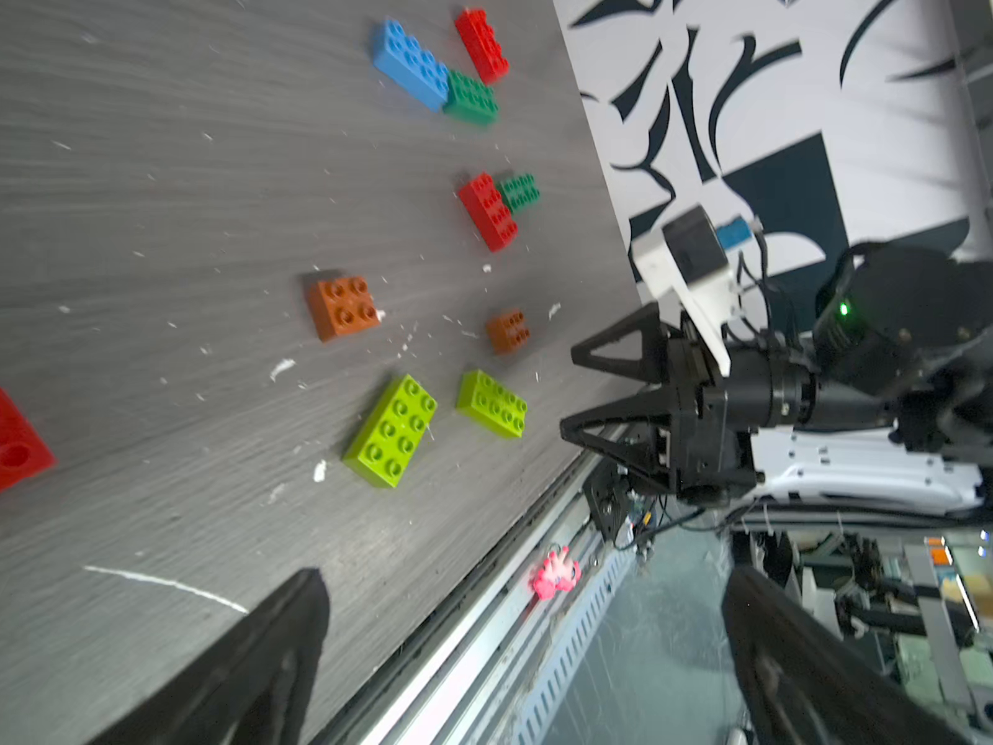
Input: Along the gripper's pointing direction, how far is the fingertip plane from the lime brick seen at (385, 446)?
[A] 93 millimeters
[B] 148 millimeters
Output: B
Input: How far does the camera sit from the orange-brown brick seen at (339, 298)?
[A] 895 millimeters
[B] 476 millimeters
[C] 254 millimeters
Output: C
Input: whats the distance to the blue brick seen at (405, 63) from the gripper fingers
[A] 2097 millimeters
[B] 383 millimeters
[C] 675 millimeters
[D] 1190 millimeters
Output: B
Input: how far sideways is the orange-brown brick seen at (339, 298) from the tool tip
[A] right 109 millimeters
[B] left 109 millimeters
Output: B
Input: Is the arm lined up on the lime brick seen at (385, 446), give or take 50 millimeters?
[A] No
[B] Yes
Output: A
